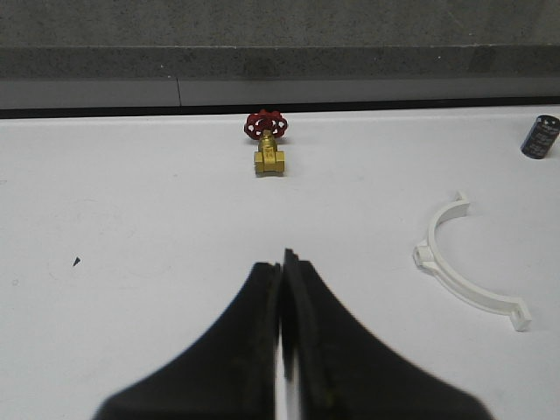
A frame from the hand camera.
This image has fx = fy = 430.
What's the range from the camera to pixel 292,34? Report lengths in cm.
Roughly 52.5 centimeters
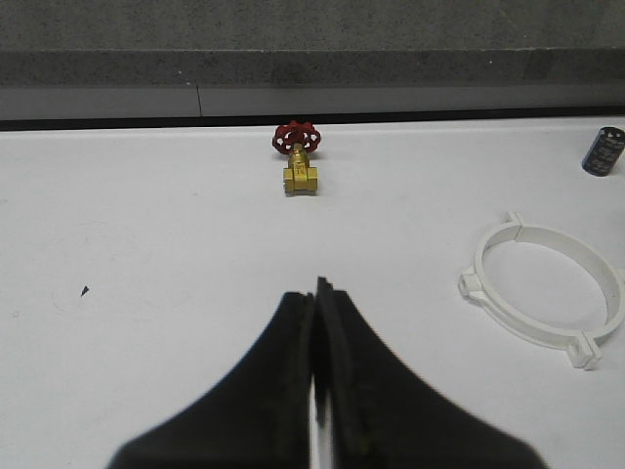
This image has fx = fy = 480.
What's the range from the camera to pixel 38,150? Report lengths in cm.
Roughly 52.5 centimeters
